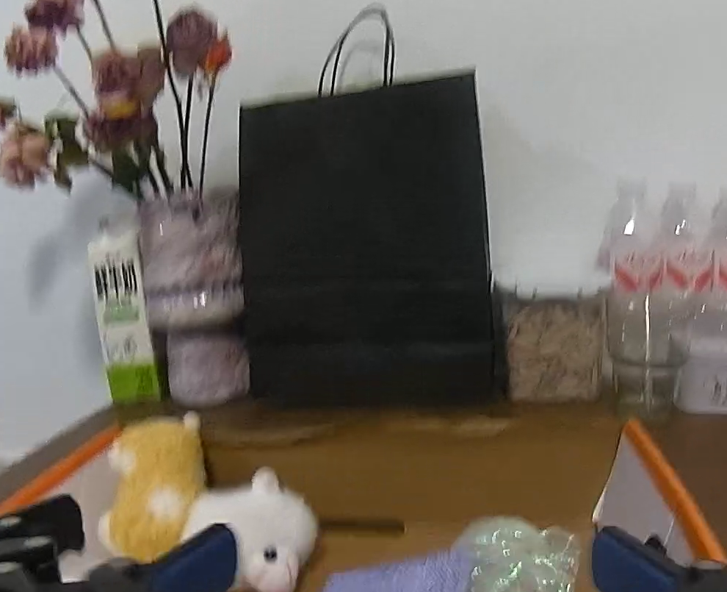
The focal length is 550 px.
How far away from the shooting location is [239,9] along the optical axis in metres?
0.640

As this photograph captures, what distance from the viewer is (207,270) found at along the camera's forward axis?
58.0 cm

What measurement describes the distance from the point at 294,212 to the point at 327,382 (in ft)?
0.578

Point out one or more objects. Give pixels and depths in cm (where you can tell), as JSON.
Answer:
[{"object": "orange-rimmed cardboard box", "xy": [666, 473], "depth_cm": 21.0}, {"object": "yellow-and-white plush toy", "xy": [196, 517]}]

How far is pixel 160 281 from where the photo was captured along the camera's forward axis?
0.582 meters

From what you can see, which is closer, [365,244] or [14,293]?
[365,244]

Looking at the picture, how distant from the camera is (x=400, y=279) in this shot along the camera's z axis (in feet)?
1.731

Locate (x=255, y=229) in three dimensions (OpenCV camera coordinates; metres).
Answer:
(-0.112, -0.071, 0.561)

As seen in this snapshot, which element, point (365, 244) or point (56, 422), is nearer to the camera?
point (365, 244)

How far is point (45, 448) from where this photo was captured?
50.9 cm

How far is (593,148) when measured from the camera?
564 mm

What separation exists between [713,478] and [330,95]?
0.485 meters

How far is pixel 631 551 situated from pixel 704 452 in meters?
0.351

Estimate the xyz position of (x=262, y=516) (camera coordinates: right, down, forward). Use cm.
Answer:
(-5.4, 11.1, 26.3)

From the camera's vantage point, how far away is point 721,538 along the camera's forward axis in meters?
0.252

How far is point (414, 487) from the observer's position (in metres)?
0.309

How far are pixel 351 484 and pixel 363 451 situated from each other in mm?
24
